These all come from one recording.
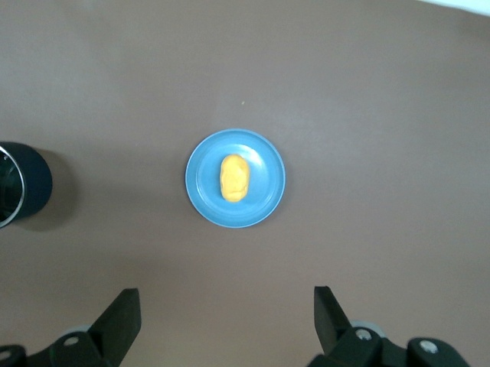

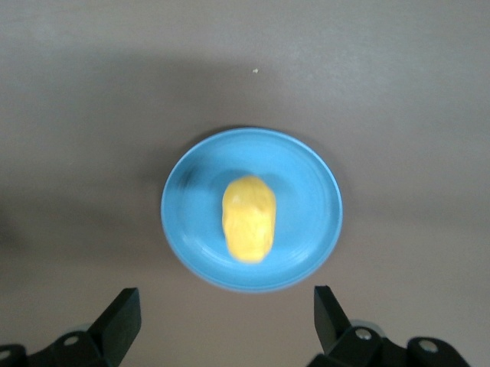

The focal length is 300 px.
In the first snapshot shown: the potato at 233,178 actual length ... 0.092 metres.
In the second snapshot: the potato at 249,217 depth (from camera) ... 0.288 metres.
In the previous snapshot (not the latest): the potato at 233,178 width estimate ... 0.055 metres.
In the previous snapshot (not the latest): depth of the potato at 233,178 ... 0.553 metres.
